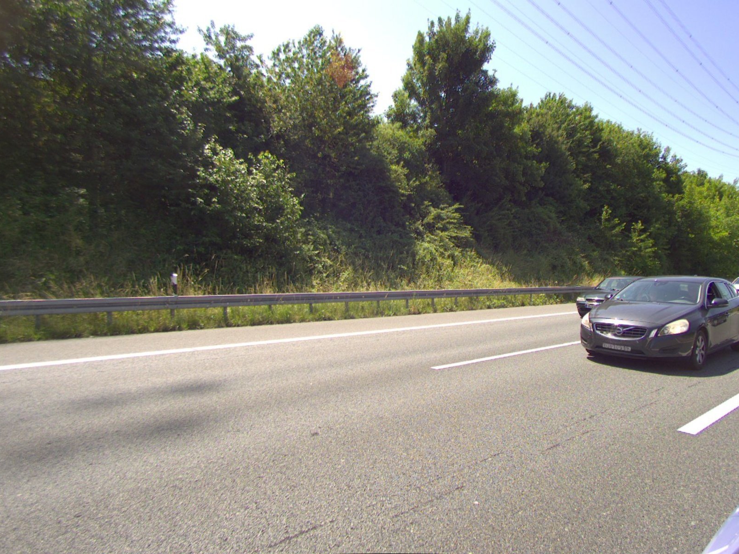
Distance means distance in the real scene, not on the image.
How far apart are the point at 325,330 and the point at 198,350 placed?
3.49m

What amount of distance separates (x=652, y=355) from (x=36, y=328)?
1187cm

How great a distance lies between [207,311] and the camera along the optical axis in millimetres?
12470

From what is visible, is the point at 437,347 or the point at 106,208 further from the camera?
the point at 106,208

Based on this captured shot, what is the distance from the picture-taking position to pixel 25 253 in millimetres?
13862

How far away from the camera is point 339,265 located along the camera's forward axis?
1915cm

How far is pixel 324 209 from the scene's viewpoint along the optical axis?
24.1 metres

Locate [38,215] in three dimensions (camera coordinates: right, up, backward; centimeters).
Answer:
(-1033, 186, -1482)

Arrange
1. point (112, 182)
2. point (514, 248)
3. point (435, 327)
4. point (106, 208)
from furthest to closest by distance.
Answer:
point (514, 248)
point (112, 182)
point (106, 208)
point (435, 327)

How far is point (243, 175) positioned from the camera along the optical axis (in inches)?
671

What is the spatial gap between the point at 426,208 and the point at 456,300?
9.04m

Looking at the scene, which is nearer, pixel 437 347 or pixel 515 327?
pixel 437 347

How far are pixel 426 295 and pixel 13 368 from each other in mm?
12555

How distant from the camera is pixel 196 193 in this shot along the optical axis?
15.9 meters

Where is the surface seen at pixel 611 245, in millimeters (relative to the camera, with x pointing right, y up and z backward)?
(20866, 2591, -38546)

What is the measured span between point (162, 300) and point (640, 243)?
37774 millimetres

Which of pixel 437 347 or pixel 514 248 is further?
pixel 514 248

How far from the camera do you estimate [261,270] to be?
17012 mm

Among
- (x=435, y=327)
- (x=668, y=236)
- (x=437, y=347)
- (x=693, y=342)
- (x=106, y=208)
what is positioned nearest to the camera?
(x=693, y=342)

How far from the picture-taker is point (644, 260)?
38.0 m

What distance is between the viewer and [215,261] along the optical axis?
53.0 feet

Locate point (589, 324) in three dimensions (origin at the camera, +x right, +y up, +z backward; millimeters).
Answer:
(3820, -802, -7806)

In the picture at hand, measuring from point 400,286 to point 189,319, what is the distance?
8.96 metres
